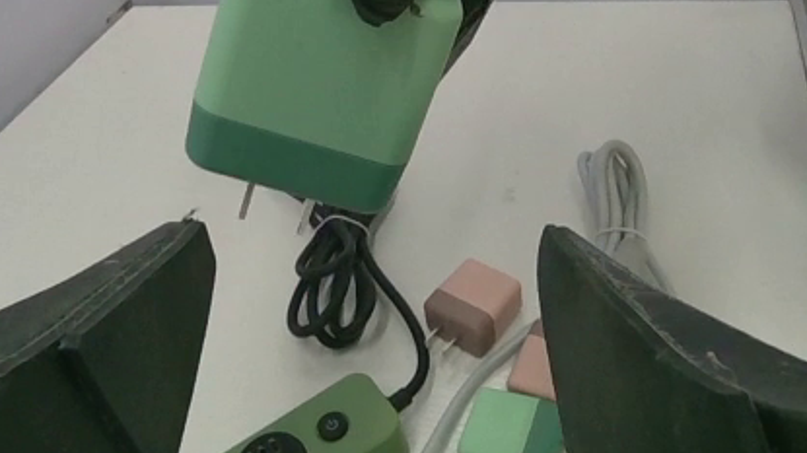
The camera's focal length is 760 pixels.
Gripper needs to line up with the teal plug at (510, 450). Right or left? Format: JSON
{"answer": "right"}
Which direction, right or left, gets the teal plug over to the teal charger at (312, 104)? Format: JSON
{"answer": "left"}
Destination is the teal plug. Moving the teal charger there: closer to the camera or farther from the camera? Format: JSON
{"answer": "farther"}
